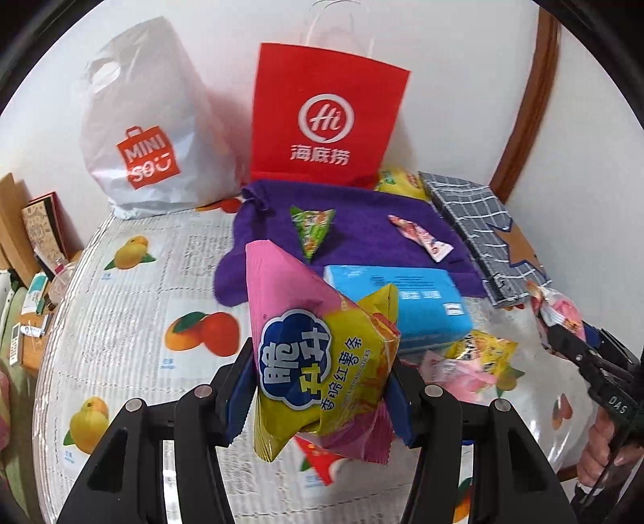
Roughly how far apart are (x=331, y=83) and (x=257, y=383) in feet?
1.242

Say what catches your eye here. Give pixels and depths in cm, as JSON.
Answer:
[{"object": "table", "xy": [121, 282], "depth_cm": 24.7}, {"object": "red bag", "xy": [326, 121], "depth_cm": 32.5}]

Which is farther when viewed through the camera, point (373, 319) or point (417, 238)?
point (417, 238)

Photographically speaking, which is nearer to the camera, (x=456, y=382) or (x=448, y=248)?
(x=456, y=382)

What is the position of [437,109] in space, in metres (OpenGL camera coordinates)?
(0.276, 0.391, -0.419)

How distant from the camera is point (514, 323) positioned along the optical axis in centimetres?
31.4

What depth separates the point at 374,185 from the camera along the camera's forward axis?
433 mm

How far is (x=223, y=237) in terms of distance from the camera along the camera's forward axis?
1.080 ft

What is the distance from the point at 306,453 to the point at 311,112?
1.382ft

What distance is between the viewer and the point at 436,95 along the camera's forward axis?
392 mm

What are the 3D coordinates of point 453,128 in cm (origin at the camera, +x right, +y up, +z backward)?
(33.7, 37.3, -45.7)

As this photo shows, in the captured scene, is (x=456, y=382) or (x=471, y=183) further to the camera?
(x=471, y=183)

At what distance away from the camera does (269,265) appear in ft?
0.330

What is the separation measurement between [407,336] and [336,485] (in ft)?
0.484

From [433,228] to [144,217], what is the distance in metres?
0.506

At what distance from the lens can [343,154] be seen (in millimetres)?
372

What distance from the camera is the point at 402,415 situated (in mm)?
71

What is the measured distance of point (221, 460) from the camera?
0.502 ft
